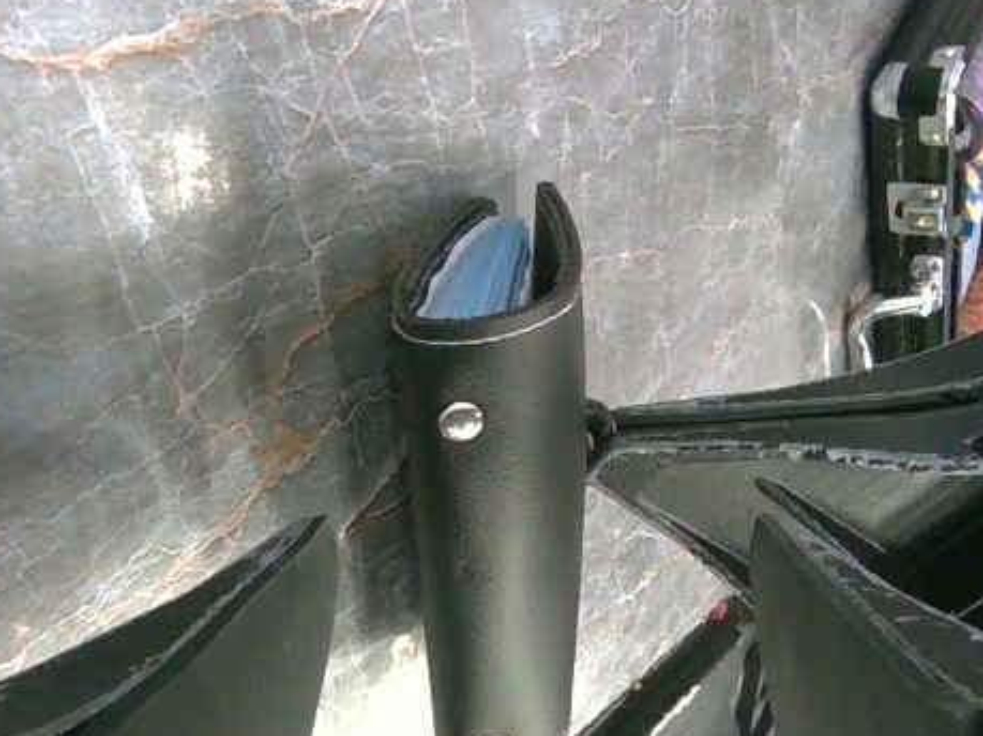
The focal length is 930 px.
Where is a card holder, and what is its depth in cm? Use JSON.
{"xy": [491, 366], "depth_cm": 14.2}
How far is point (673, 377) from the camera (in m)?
0.30
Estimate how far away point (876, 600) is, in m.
0.11
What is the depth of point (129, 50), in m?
0.13
